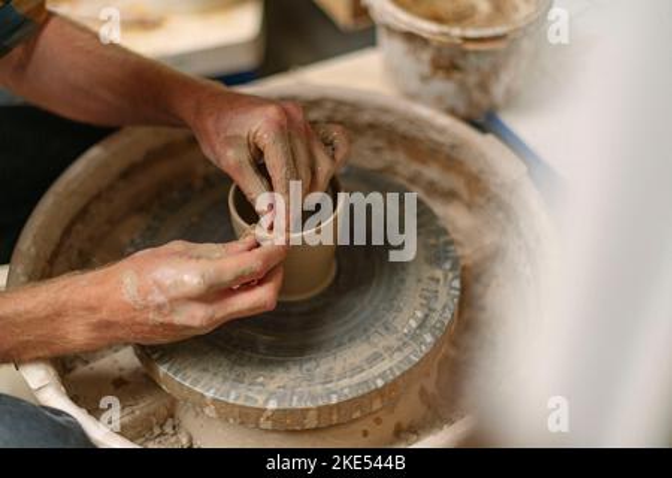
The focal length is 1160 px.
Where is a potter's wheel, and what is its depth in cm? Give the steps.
Location: (311, 332)
Endpoints: (141, 356), (457, 299)
Size in the image = sqrt((457 - 141)**2 + (356 - 299)**2) = 321 px
True size ~ 28.7 cm
Distance = focal length * true size / size in the image = 1160 * 28.7 / 321 = 103.7 cm
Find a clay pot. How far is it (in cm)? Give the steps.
Location: (302, 256)
Endpoints: (230, 190), (333, 277)
Size in the image = sqrt((333 - 230)**2 + (277 - 190)**2) = 135 px
True size ~ 12.3 cm
Distance = focal length * true size / size in the image = 1160 * 12.3 / 135 = 105.7 cm
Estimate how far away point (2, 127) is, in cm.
120.4
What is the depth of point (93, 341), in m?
0.980
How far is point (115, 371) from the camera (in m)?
1.098
